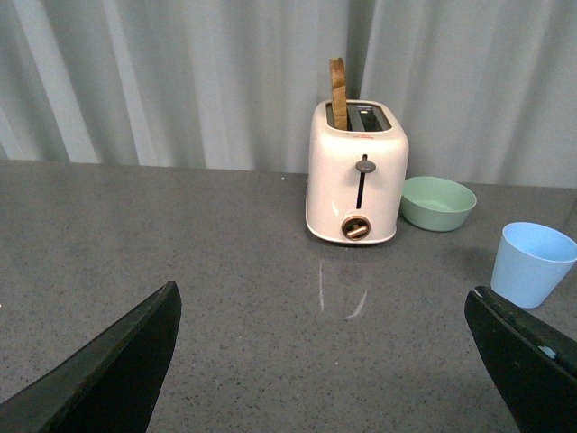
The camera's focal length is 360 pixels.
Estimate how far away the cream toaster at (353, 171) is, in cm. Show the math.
Actual size: about 12.8 cm
Edges: (309, 168), (405, 175)
Size in the image = sqrt((405 - 309)^2 + (175 - 168)^2) = 96 px
Distance = focal length * actual size / size in the image = 360 * 12.8 / 96 = 48.0 cm
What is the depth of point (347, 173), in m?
0.46
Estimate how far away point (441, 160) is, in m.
0.71
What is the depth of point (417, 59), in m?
0.62
